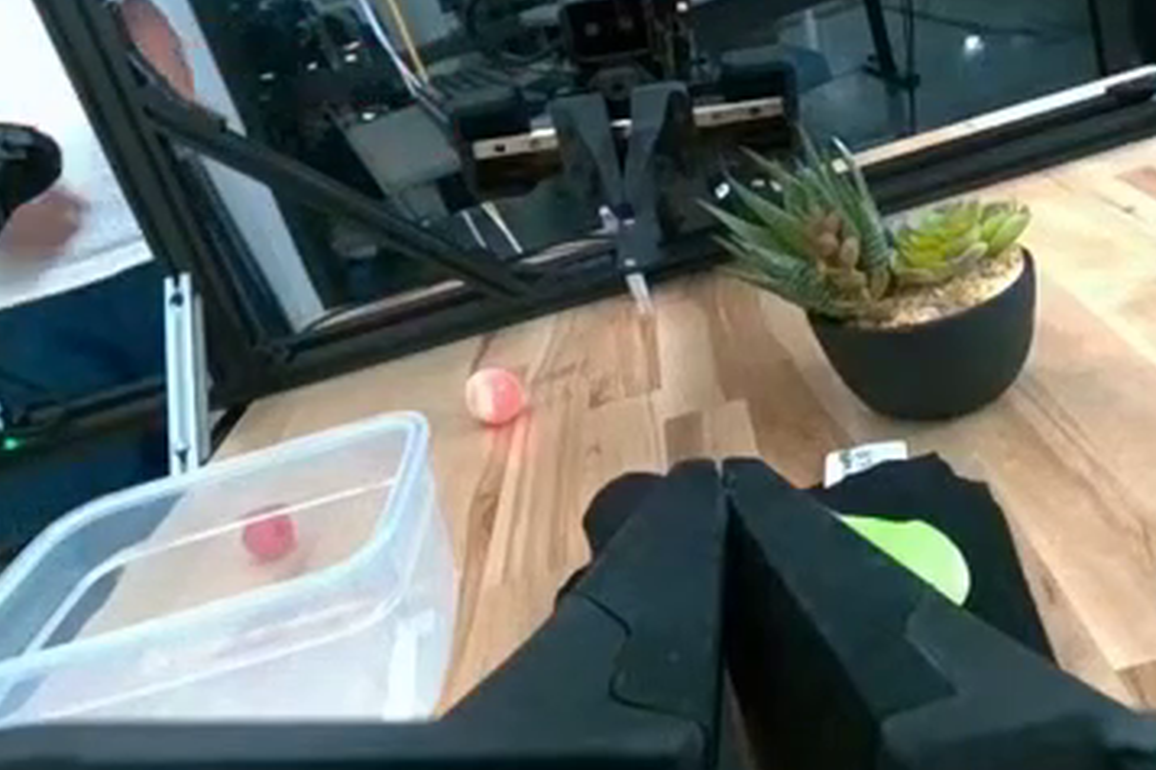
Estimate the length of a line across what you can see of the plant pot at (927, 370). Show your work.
Real size ≈ 8.5 cm
Edges: (842, 380), (1031, 323)
Size in pixels = √((1031 - 842)² + (380 - 323)²) = 197 px
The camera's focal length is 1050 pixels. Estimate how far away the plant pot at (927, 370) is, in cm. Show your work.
Distance = focal length × real size / size in pixels = 1050 × 8.5 / 197 = 45.3 cm
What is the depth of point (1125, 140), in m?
0.734
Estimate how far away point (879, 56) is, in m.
3.508
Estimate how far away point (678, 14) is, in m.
0.576
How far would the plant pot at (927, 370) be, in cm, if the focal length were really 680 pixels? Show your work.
Distance = focal length × real size / size in pixels = 680 × 8.5 / 197 = 29.3 cm
